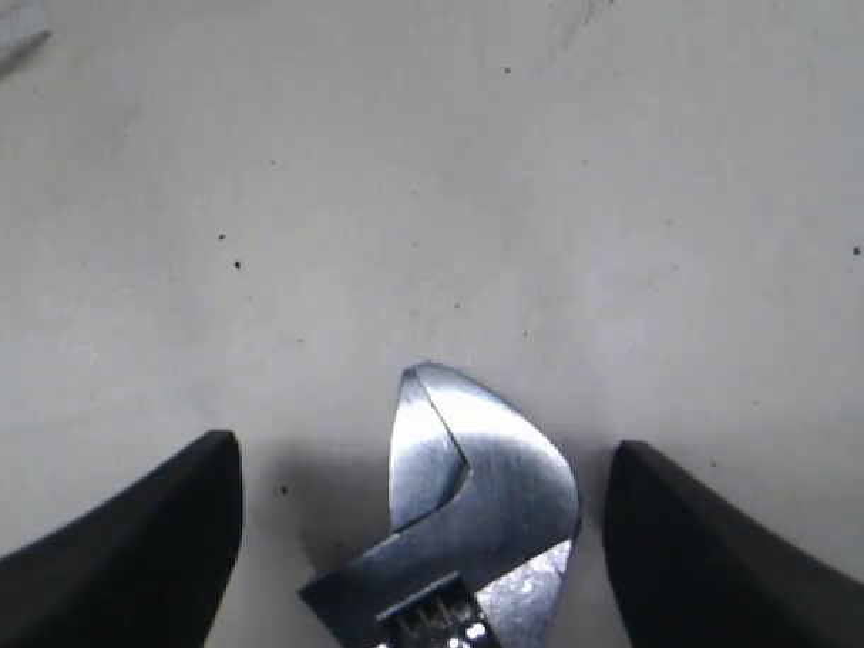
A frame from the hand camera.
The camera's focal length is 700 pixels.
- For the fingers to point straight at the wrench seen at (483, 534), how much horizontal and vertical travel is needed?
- 1 cm right and 0 cm down.
